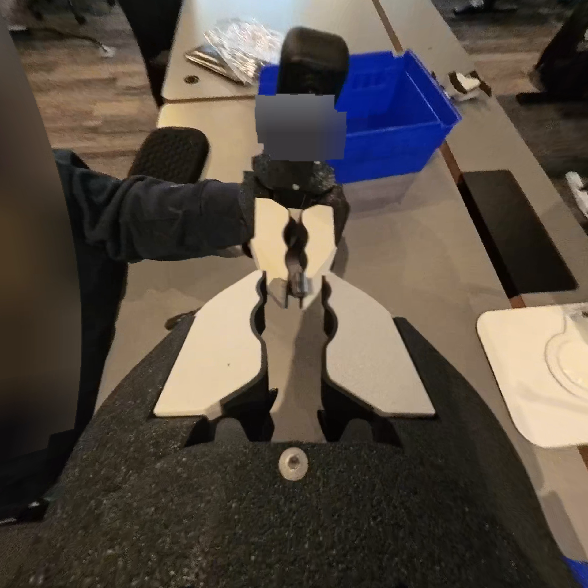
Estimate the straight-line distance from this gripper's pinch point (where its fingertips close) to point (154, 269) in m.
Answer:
0.333

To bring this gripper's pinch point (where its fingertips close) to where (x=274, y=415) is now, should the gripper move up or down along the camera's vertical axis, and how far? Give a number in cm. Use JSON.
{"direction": "down", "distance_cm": 16.1}

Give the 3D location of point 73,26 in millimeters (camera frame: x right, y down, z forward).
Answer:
(-1897, -2303, 2124)

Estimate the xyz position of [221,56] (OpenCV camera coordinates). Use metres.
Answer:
(-0.175, -0.571, 0.593)

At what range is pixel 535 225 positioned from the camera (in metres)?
0.420

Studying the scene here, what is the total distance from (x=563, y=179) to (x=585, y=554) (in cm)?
191.7

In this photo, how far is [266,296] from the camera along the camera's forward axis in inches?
4.74

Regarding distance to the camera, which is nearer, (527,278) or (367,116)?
(527,278)

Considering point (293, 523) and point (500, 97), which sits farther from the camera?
point (500, 97)

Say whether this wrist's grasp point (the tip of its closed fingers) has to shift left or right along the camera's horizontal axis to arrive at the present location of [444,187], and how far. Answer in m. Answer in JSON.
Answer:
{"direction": "right", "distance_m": 0.278}

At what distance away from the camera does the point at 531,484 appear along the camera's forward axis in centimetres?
4.9

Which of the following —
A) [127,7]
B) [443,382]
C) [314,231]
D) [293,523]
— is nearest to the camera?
[293,523]

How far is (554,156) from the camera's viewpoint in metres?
1.477

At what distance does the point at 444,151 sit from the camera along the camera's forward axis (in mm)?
496

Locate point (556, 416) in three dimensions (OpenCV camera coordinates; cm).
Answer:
(32.1, 15.0, 30.1)

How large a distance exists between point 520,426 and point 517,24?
3.488 meters

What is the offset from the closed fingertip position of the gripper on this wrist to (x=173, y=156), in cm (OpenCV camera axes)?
(-22.6, -24.8, 31.9)

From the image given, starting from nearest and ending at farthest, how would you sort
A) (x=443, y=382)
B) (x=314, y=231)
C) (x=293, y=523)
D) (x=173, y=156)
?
(x=293, y=523) → (x=443, y=382) → (x=314, y=231) → (x=173, y=156)

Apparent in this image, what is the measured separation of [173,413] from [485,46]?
3.191 meters

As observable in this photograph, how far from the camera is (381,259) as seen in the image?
0.396 m

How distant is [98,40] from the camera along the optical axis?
203.6 cm

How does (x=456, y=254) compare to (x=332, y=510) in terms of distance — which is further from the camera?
(x=456, y=254)

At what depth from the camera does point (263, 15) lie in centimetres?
71.6

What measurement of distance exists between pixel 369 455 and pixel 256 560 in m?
0.025

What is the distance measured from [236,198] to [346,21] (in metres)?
0.806

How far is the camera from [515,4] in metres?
2.260

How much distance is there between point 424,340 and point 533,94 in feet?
8.509
